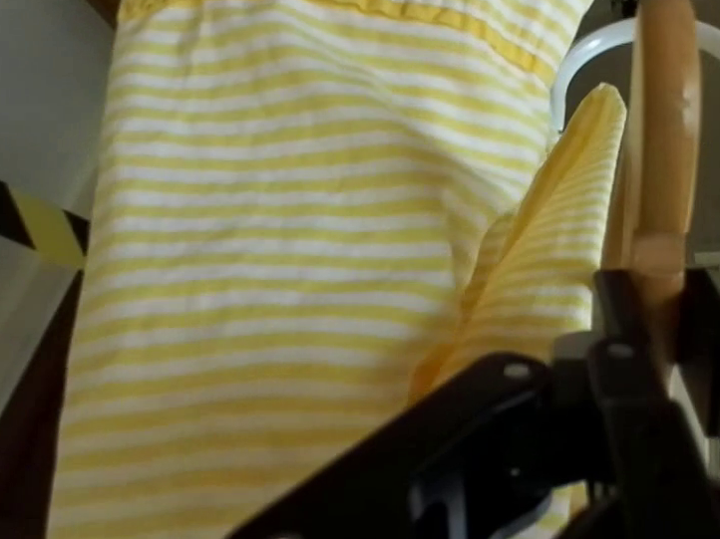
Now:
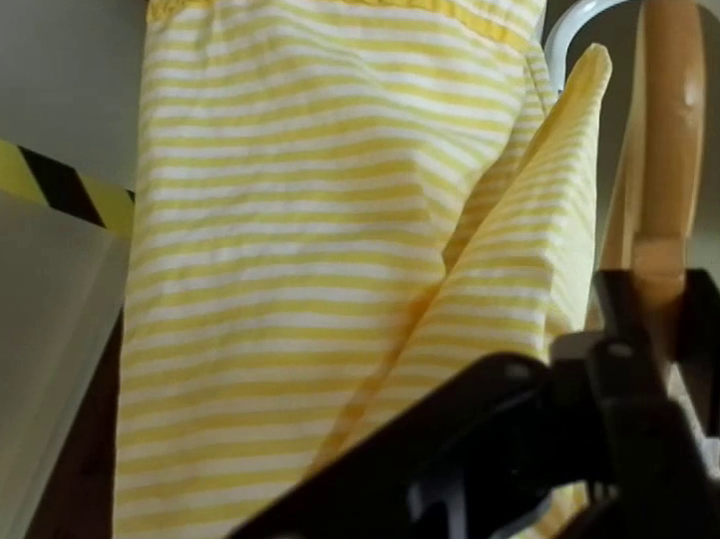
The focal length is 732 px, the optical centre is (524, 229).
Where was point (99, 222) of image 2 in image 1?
[28, 243]
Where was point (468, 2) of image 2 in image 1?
[499, 24]
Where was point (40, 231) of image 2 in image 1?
out of view
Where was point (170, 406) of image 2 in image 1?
[118, 494]
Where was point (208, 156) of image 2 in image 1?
[187, 181]
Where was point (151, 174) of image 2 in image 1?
[113, 198]
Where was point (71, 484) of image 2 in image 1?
out of view
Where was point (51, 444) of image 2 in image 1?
out of view
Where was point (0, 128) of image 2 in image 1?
out of view
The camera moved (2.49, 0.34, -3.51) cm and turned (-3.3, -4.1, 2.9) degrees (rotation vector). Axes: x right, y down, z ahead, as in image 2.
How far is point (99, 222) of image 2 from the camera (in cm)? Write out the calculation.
Same point in image 1: (28, 243)
Lens distortion: small
With the camera's turn undone = (28, 243) rotated by (3.3, 4.1, -2.9) degrees = (101, 224)
Disparity in x = 101 - 99 = 2 px, too small to triangulate
Estimated depth ≈ 71.8 cm
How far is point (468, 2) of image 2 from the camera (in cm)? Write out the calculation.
Same point in image 1: (499, 24)
Lens distortion: small
With the camera's turn undone = (499, 24) rotated by (3.3, 4.1, -2.9) degrees = (540, -22)
Disparity in x = 540 - 468 = 72 px
Pixels from centre = 540 - 524 = 16 px
Depth = (focal length · move right - pixels from centre · move ahead) / disparity = (732 · 2.49 - 16 · (-3.51)) / 72 = (1822.68 - (-56.16)) / 72 = 1878.84 / 72 = 26.1 cm
